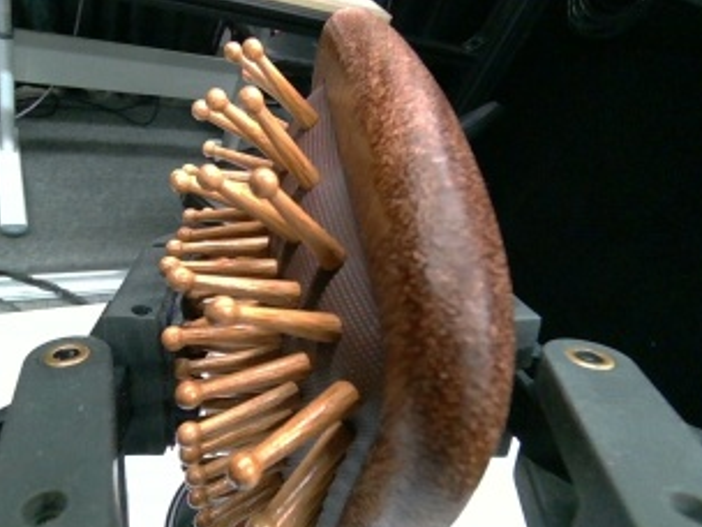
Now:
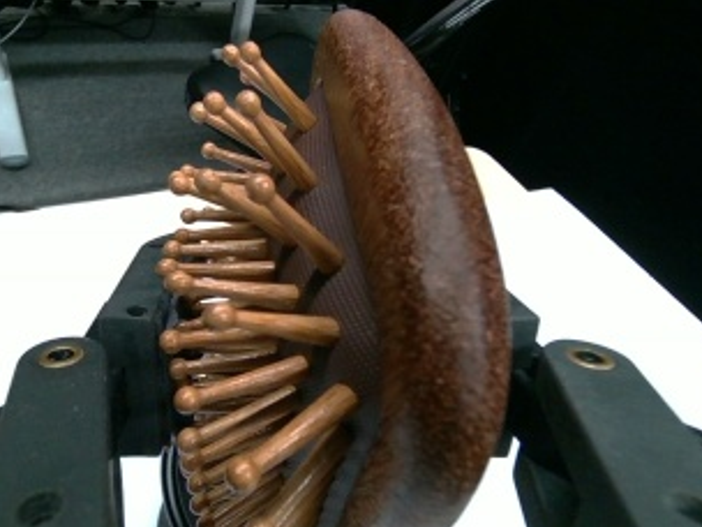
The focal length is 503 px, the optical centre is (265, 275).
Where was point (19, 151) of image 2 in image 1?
[20, 220]
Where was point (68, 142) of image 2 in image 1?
[65, 214]
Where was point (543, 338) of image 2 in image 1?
hidden
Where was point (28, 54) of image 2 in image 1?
[37, 129]
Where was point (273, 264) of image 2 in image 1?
moved
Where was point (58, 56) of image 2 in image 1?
[65, 134]
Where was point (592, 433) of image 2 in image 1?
on the gripper
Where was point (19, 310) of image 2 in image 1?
hidden
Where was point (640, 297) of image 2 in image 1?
hidden
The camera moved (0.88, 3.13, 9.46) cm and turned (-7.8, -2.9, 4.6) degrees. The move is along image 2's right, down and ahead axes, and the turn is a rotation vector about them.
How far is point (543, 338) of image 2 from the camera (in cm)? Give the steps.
In image 1: hidden, so can't triangulate
Depth by eye: about 37.6 cm
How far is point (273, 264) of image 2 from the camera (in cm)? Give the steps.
In image 1: it moved, so can't triangulate
Depth by eye: about 9.5 cm
